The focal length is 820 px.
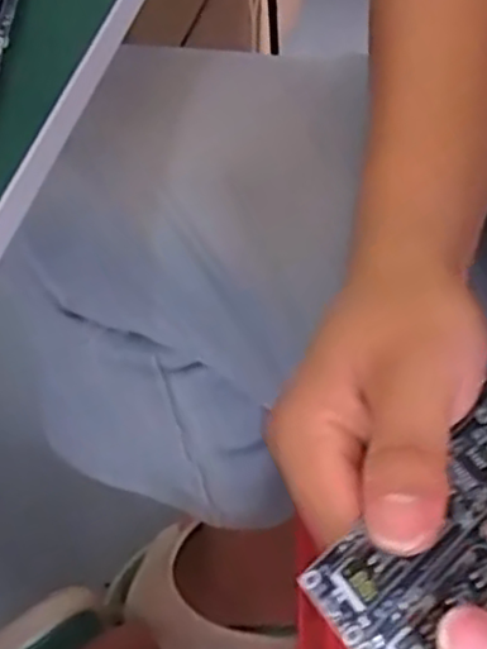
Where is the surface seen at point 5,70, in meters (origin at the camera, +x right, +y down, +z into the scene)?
(-0.090, -0.097, 0.297)

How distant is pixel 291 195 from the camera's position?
0.439 m

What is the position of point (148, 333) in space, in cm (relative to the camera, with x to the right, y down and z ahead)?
(-5.5, 0.4, 47.8)

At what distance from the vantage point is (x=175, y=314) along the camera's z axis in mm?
438

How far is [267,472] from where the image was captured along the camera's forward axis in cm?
61.7

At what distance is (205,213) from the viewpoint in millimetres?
425

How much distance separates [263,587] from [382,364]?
18.12 inches

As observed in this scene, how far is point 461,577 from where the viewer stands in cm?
26.4

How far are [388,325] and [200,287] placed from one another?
0.560 ft

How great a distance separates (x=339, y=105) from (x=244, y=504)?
12.46 inches

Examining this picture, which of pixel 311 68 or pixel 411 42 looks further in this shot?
pixel 311 68

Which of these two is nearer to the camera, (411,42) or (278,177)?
(411,42)

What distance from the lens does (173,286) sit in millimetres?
431

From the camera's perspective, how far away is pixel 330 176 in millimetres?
442

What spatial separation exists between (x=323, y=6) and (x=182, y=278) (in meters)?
1.262

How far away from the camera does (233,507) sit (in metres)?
0.627

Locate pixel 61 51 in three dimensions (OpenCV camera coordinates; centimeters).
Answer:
(-7.2, -10.7, 30.8)

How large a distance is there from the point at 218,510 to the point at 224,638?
6.60 inches

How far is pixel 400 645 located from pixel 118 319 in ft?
0.881

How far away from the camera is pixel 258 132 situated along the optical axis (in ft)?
1.416
